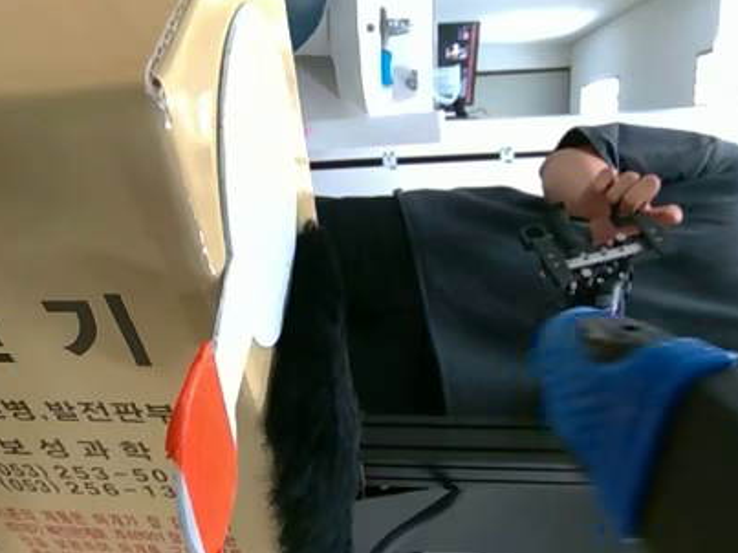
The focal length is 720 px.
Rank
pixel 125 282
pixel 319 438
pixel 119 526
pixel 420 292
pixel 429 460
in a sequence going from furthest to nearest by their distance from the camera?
pixel 420 292 > pixel 429 460 > pixel 119 526 > pixel 319 438 > pixel 125 282

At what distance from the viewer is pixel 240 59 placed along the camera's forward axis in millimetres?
125

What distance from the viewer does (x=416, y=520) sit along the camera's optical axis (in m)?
0.772

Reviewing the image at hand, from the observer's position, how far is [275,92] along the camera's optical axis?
0.154 metres

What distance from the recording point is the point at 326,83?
2.307 metres

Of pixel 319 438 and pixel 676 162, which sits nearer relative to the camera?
pixel 319 438

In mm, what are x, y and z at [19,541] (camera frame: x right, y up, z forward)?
(-103, -78, 200)

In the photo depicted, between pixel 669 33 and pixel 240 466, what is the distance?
2717 millimetres

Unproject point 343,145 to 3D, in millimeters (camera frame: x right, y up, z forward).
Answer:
(-84, 411, 2293)

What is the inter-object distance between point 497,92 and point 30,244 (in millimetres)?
2865

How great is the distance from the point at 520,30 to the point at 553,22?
11.7 cm

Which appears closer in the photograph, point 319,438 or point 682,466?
point 682,466

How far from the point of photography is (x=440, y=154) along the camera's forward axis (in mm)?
1917

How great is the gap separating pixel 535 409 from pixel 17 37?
843 millimetres

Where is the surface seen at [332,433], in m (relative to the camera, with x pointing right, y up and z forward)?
(-0.009, -0.037, 0.168)

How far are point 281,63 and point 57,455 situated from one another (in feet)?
0.341

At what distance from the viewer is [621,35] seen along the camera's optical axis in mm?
2716

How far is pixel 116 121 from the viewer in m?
0.094

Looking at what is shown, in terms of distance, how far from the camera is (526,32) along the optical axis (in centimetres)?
272.7

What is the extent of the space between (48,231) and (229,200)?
2.9cm

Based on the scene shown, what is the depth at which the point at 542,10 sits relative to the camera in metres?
2.644

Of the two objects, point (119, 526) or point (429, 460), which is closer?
point (119, 526)

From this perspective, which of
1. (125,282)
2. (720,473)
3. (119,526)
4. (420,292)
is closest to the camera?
(720,473)
